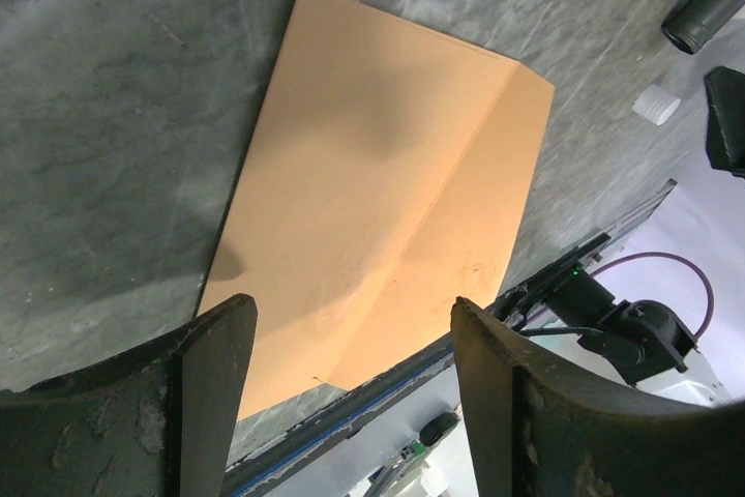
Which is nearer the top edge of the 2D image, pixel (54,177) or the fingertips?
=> pixel (54,177)
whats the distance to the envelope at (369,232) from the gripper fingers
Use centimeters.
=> approx 5.5 centimeters
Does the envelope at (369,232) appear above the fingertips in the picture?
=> yes
